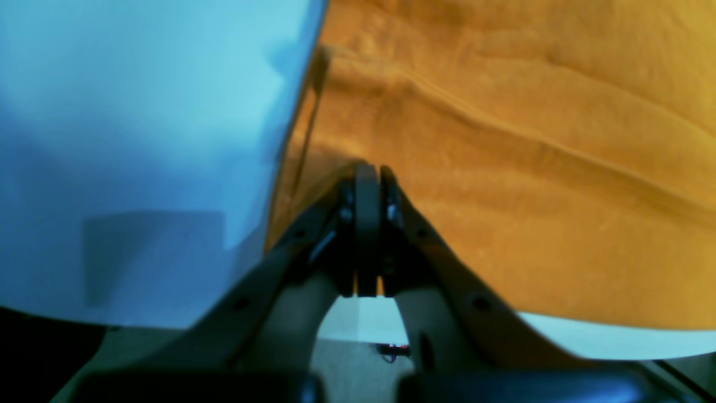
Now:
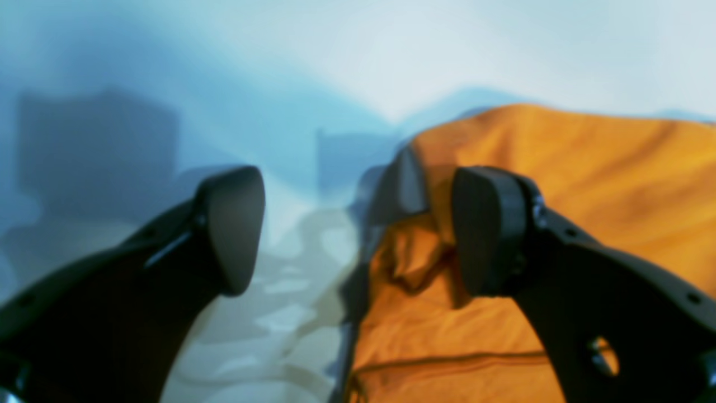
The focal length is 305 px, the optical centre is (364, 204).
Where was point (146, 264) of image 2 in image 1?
on the gripper
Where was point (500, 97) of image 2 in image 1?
out of view
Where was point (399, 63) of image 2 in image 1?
out of view
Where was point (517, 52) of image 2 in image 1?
out of view
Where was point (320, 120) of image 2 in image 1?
out of view
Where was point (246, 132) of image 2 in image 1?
out of view
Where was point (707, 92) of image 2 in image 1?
out of view
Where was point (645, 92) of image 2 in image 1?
out of view
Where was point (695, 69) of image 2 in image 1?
out of view
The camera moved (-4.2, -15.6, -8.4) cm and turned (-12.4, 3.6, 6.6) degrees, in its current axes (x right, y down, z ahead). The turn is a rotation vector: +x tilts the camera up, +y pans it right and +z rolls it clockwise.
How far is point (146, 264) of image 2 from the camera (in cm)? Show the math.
Match in image 1: it moves with the camera, so can't triangulate
Depth by eye ≈ 6.1 cm
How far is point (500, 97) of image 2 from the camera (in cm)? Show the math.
Match in image 1: out of view, so can't triangulate
Depth by eye ≈ 14.2 cm
